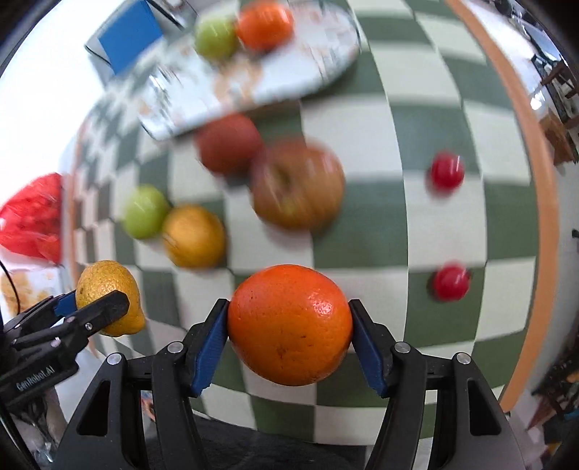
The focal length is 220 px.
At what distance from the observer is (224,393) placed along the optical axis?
0.778 ft

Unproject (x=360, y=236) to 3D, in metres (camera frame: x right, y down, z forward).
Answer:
(0.064, -0.008, 0.187)

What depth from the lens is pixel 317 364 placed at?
3.30 inches

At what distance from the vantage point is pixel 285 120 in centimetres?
19.9

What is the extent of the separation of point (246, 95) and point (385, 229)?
201 mm

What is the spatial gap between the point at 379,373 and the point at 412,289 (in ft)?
0.457

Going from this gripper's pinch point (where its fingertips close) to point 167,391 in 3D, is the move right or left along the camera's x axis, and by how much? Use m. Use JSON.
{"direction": "left", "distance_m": 0.036}

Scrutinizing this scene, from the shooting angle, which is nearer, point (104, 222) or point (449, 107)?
point (449, 107)

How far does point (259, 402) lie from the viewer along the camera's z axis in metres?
0.223

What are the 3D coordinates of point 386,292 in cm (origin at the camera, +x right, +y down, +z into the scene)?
(8.9, 4.2, 18.3)

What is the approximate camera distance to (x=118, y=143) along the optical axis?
0.966 feet

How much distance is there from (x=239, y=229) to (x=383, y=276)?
14.5cm

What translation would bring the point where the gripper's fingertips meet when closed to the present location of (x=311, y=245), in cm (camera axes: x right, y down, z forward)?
(2.1, -3.7, 7.1)

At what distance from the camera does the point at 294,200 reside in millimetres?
152

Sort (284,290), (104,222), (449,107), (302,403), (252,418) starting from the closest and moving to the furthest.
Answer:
1. (284,290)
2. (449,107)
3. (302,403)
4. (252,418)
5. (104,222)

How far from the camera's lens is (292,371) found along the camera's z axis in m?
0.084

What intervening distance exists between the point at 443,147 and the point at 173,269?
0.326m

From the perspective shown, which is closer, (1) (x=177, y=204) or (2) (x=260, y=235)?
(2) (x=260, y=235)

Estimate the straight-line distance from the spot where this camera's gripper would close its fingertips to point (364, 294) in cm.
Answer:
9.1

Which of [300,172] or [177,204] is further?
[177,204]

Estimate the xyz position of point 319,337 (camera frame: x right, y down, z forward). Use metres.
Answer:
(0.013, 0.036, 0.083)

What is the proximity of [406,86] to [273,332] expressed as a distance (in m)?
0.244

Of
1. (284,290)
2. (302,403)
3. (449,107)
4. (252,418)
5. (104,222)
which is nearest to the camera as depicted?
(284,290)

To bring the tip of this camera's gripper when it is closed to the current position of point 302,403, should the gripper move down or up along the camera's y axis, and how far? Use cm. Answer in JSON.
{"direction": "down", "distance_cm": 14.2}

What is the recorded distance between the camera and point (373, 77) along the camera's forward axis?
167 millimetres

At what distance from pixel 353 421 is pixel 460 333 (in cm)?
15.5

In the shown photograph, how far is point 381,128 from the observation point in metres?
0.173
